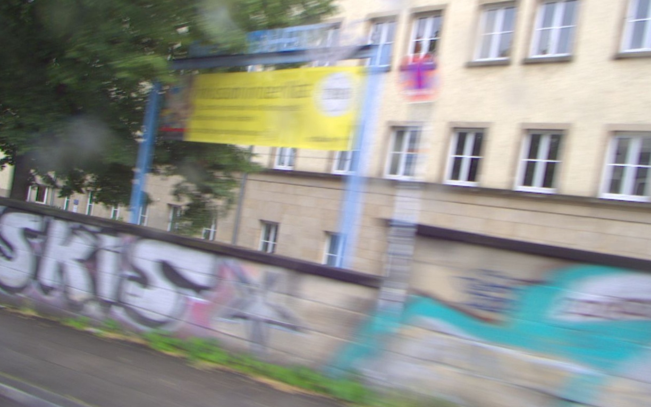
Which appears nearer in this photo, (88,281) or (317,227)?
(88,281)

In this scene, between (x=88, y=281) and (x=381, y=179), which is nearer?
(x=88, y=281)

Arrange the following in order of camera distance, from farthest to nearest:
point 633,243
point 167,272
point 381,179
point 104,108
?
point 381,179 → point 633,243 → point 104,108 → point 167,272

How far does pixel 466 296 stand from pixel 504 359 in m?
0.62

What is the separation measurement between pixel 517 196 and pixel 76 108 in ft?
38.2

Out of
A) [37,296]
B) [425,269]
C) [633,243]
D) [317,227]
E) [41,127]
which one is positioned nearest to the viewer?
[425,269]

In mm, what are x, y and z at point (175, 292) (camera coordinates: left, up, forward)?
(1769, -1010, 6148)

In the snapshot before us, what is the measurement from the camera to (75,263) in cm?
698

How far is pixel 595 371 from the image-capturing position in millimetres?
4100

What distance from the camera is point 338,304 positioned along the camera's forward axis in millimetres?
5212

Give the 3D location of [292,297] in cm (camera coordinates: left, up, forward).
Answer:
(35, -95, 545)

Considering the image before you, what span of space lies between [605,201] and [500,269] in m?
11.1

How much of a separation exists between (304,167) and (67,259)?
14098mm

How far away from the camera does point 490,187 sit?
16.1m

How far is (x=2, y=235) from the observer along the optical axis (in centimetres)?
776

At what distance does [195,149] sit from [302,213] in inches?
437

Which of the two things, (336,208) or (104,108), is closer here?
(104,108)

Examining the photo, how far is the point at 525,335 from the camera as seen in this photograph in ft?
14.4

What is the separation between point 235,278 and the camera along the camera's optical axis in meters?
5.83

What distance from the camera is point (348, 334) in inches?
202

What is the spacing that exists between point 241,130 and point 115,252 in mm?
2338

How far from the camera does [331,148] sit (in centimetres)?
658

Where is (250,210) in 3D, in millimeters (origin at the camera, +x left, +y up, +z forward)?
(3146, -313, 22176)
